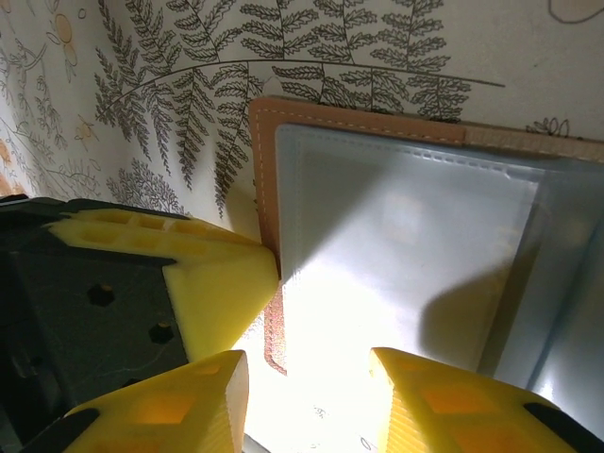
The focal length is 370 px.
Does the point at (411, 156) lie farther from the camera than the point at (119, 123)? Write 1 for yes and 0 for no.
0
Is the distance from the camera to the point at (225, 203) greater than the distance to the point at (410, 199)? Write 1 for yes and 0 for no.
1
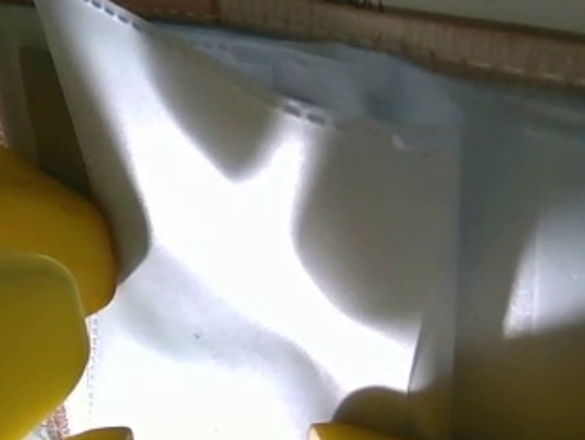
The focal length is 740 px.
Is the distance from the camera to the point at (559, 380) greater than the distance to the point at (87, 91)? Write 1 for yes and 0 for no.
0
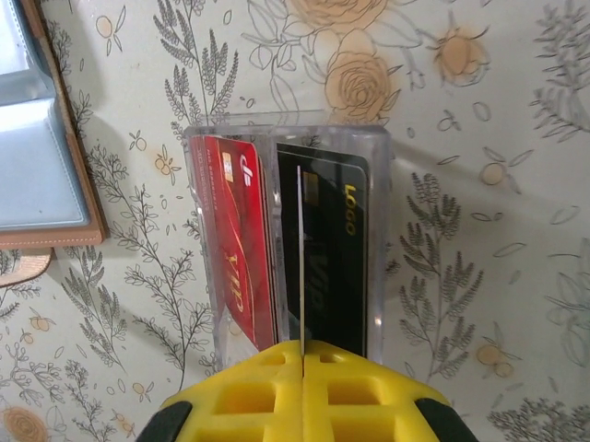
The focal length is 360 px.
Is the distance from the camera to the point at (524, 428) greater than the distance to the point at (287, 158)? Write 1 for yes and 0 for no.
1
